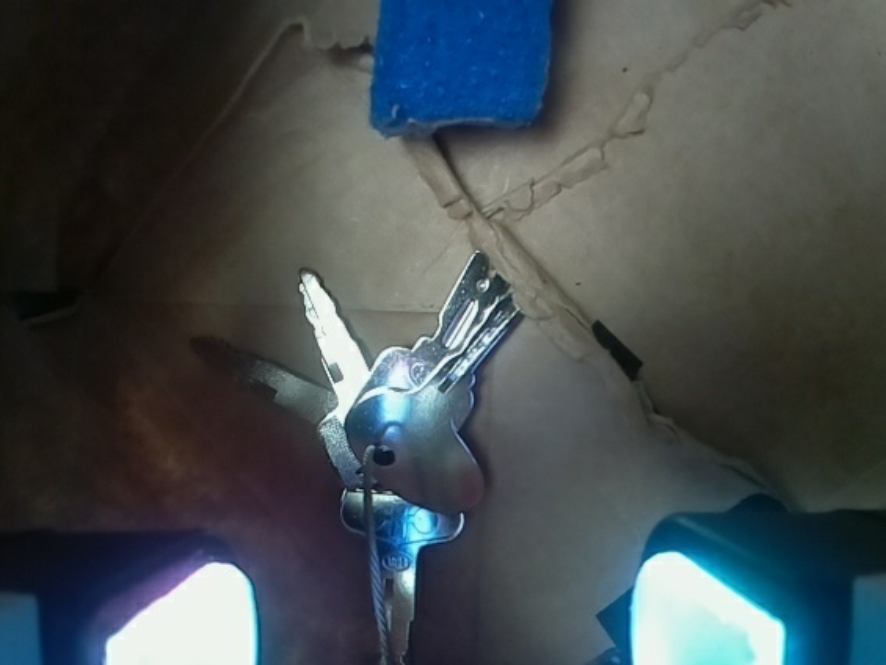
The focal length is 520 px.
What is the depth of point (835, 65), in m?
0.090
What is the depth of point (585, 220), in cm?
10.5
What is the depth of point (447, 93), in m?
0.085
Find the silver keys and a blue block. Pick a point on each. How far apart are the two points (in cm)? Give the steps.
Silver keys: pixel (405, 447), depth ≈ 11.7 cm
Blue block: pixel (464, 65), depth ≈ 8.4 cm
Difference across the image ≈ 6.8 cm
Depth difference = 11.7 − 8.4 = 3.3 cm
Total distance = √(difference across the image² + depth difference²) = √(6.8² + 3.3²) = 7.6 cm
